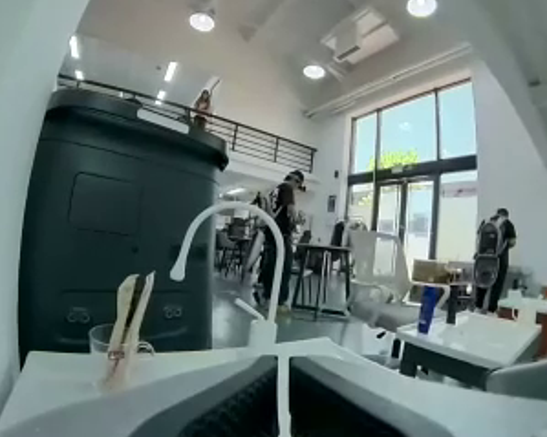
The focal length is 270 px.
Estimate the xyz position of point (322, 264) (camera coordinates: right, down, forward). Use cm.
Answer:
(55.3, 51.4, 303.6)

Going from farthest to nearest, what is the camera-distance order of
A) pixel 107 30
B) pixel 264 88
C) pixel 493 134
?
pixel 264 88, pixel 107 30, pixel 493 134

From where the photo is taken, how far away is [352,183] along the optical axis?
6.544m

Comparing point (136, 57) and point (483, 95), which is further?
point (136, 57)

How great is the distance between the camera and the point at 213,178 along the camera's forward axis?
0.801 m

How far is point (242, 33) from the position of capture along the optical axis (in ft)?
18.263

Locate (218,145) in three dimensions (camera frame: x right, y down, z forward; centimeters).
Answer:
(-14.8, -19.7, 72.5)

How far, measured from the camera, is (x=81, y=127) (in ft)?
1.720

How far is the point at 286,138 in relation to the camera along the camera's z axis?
6737mm

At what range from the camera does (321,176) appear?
22.578ft

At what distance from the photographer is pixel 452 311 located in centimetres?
104.5

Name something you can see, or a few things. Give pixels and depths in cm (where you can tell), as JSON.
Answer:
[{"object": "clear cup", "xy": [119, 357]}, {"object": "tall dark tank", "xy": [117, 240], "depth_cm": 58.4}]

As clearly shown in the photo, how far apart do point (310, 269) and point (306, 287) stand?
0.225 metres

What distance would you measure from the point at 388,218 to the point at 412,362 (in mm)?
5238

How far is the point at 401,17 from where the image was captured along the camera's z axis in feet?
14.205

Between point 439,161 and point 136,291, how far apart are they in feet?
18.888

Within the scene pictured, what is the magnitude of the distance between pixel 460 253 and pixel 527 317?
13.227ft

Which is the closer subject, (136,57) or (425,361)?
(425,361)
